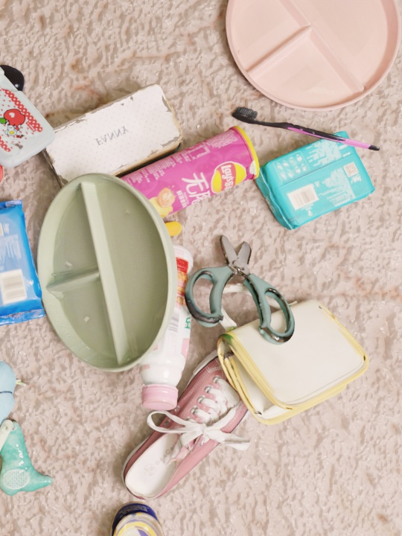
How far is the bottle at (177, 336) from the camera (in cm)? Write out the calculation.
Opposite edges: (185, 248), (149, 409)
Physical size across the view ~ 19.7 cm
Apparent size = sqrt((185 - 149)**2 + (409 - 248)**2) = 165 px
Focal length ~ 680 px
Distance = focal length * physical size / apparent size = 680 * 19.7 / 165 = 81.2 cm
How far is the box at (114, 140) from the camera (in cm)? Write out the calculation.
Opposite edges: (51, 167), (174, 112)
Physical size across the view ~ 17.0 cm
Apparent size = sqrt((174 - 51)**2 + (167 - 112)**2) = 135 px
Distance = focal length * physical size / apparent size = 680 * 17.0 / 135 = 85.6 cm
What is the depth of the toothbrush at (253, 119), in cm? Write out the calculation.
Opposite edges: (233, 111), (378, 150)
Physical size across the view ~ 18.9 cm
Apparent size = sqrt((378 - 233)**2 + (150 - 111)**2) = 150 px
Distance = focal length * physical size / apparent size = 680 * 18.9 / 150 = 85.7 cm
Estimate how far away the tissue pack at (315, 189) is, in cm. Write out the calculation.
Opposite edges: (266, 201), (361, 159)
Physical size across the view ~ 13.2 cm
Apparent size = sqrt((361 - 266)**2 + (201 - 159)**2) = 104 px
Distance = focal length * physical size / apparent size = 680 * 13.2 / 104 = 86.3 cm
